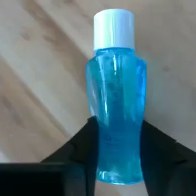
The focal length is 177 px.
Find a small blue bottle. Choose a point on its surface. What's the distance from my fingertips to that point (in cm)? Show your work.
Where the fingertips would meet: pixel (118, 130), depth ~ 11.0 cm
Small blue bottle: pixel (116, 109), depth ~ 9.4 cm
Forward = object depth - fingertip depth = 9.4 - 11.0 = -1.6 cm
Right of the fingertips ~ -0.3 cm
Down from the fingertips ~ -1.4 cm
Straight-line distance = sqrt(forward**2 + right**2 + down**2) = sqrt((-1.6)**2 + (-0.3)**2 + (-1.4)**2) = 2.1 cm
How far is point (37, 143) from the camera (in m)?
0.109
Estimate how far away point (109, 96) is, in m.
0.093
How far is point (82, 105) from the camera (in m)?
0.106
